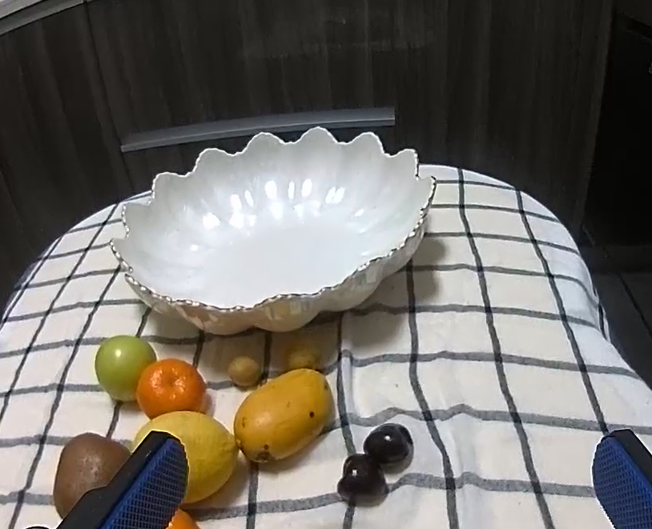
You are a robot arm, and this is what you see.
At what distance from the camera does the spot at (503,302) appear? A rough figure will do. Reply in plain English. The distance from the camera to the spot at (503,302) is 385mm.
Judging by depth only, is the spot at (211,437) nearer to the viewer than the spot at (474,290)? yes
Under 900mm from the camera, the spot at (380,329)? yes
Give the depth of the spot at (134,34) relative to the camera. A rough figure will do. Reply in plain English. The spot at (134,34) sits 852mm from the camera.
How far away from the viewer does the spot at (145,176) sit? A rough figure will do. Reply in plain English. From the viewpoint of this photo, the spot at (145,176) is 1045mm away.
